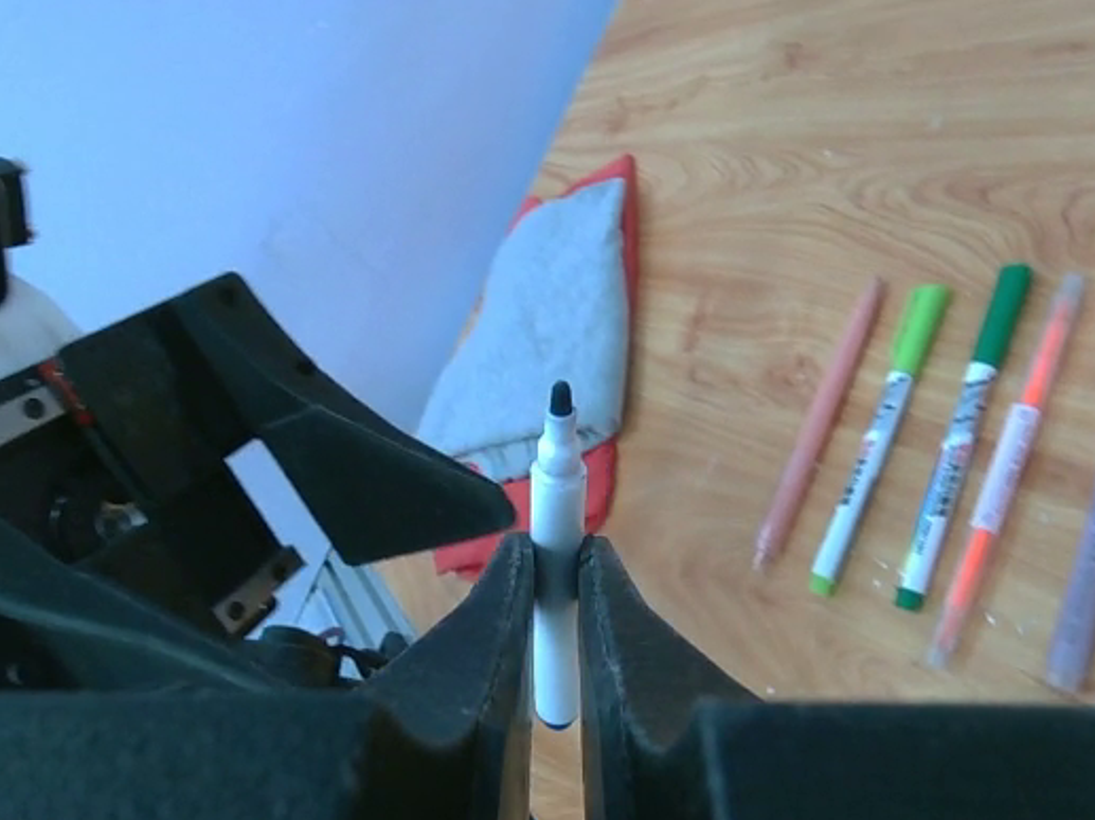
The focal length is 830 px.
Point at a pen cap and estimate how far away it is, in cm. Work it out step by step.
Position in the image: (926, 306)
Opposite edges: (900, 369), (935, 285)
Span in the image = sqrt((935 - 900)^2 + (369 - 285)^2) = 91 px
Physical span: about 3.9 cm
Distance = focal length * physical span / span in the image = 830 * 3.9 / 91 = 35.6 cm
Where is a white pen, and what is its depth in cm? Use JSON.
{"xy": [560, 469], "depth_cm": 12.9}
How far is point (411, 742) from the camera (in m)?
0.034
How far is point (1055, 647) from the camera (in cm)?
26.2
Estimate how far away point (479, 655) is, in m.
0.090
